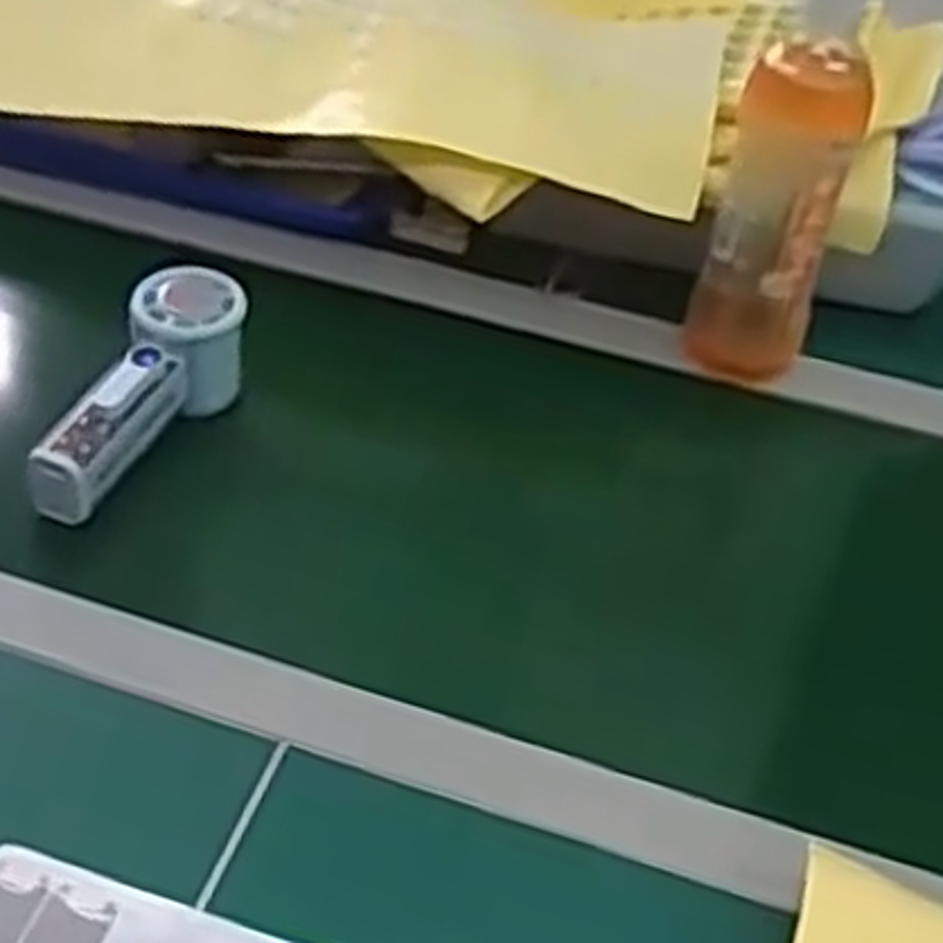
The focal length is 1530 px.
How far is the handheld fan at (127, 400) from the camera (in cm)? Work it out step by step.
Edges: (228, 274), (66, 526)
Real size ≈ 14.6 cm
Apparent size = √((228 − 66)² + (526 − 274)²) = 300 px
Distance from the camera = focal length × real size ÷ apparent size = 1530 × 14.6 ÷ 300 = 74.5 cm
